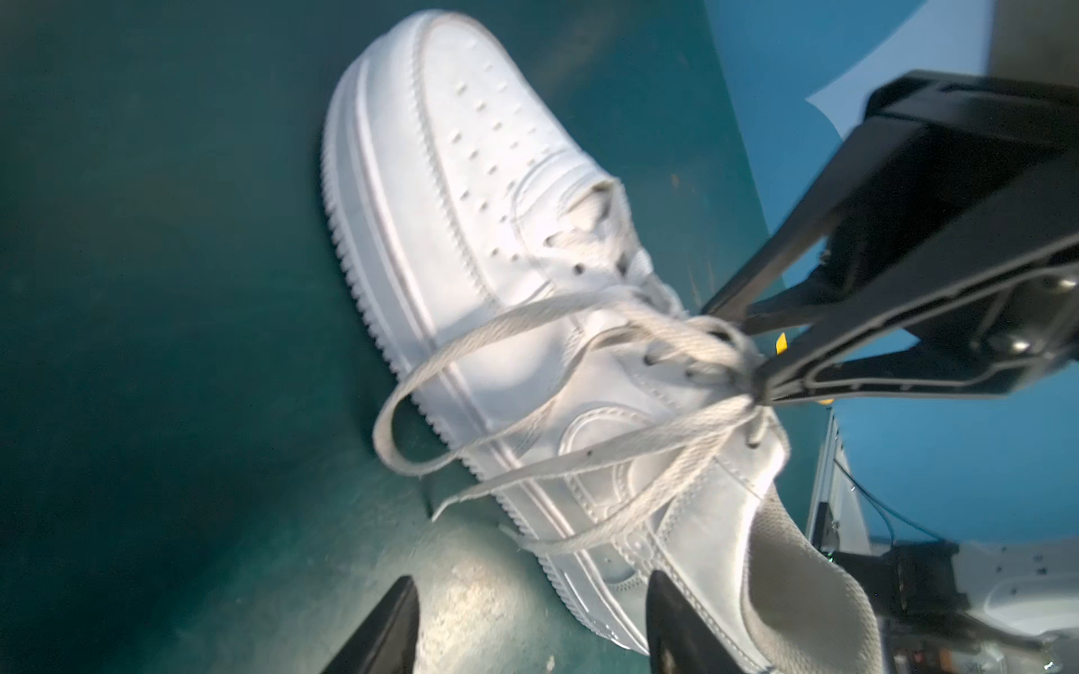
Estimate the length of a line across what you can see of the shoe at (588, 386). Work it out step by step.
True span ≈ 12.0 cm
Opposite edges: (435, 513), (683, 309)
Span in the image = √((683 - 435)² + (513 - 309)²) = 321 px
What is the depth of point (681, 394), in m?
0.124
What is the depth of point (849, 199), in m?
0.119
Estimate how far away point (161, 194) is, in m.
0.112
